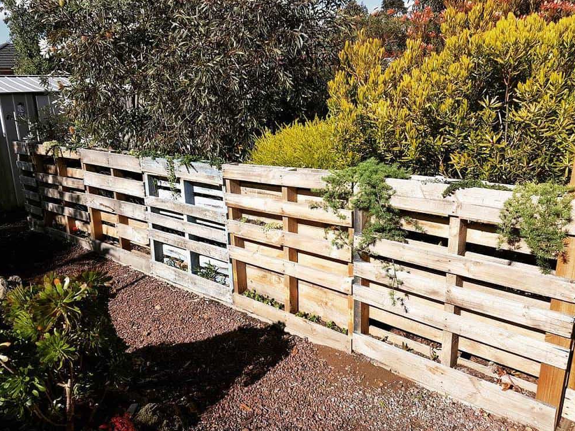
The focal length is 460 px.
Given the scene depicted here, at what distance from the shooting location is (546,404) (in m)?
3.02

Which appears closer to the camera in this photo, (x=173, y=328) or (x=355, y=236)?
(x=355, y=236)

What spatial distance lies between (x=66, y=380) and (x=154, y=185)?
11.0 ft

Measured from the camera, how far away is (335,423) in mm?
3254

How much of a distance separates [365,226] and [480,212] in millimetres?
963

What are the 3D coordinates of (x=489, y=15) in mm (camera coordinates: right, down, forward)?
(1603, -1582, 3673)

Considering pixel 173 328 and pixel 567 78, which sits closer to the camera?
pixel 567 78

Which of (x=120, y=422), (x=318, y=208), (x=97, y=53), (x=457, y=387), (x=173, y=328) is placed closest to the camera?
(x=120, y=422)

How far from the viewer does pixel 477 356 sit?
3.52 metres

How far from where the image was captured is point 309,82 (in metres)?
5.52

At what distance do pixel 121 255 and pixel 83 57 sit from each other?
105 inches

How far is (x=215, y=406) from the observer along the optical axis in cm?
343

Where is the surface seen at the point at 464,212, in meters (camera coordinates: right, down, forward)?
(1.18, -0.02, 3.10)

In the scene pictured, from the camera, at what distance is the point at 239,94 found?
16.2 feet

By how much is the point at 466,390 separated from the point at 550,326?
2.68 feet

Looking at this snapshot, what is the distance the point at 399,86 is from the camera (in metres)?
3.56

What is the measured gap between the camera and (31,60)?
25692mm

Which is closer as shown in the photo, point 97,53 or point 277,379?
point 277,379

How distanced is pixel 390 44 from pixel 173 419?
1045cm

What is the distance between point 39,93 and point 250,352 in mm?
9015

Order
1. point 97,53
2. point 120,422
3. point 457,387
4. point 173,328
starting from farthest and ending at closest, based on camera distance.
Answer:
point 97,53
point 173,328
point 457,387
point 120,422

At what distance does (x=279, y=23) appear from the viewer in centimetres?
481

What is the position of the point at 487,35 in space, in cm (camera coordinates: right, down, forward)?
(138, -124, 319)
